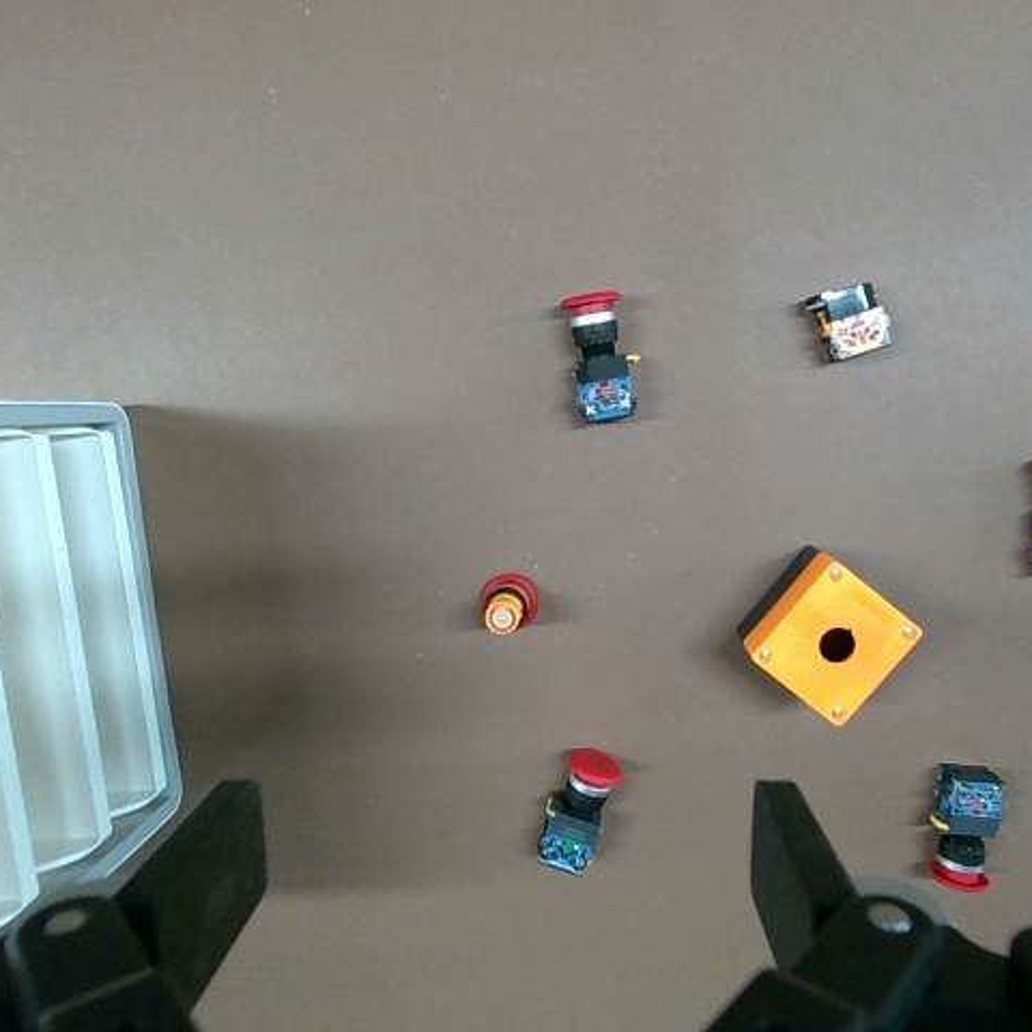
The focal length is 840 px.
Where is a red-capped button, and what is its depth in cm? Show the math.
Pixel: (598, 772)
Edges: (576, 750), (614, 788)
Size in the image = √((614 - 576)² + (788 - 750)²) = 54 px
Real size ≈ 3.6 cm
Depth = focal length · real size / size in the image = 840 · 3.6 / 54 = 56.0 cm
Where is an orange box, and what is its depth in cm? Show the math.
Pixel: (822, 633)
Edges: (785, 685), (867, 586)
Size in the image = √((867 - 785)² + (685 - 586)²) = 129 px
Real size ≈ 7.7 cm
Depth = focal length · real size / size in the image = 840 · 7.7 / 129 = 50.1 cm
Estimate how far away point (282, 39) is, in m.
0.515
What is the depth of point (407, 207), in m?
0.527
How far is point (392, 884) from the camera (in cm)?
59.4
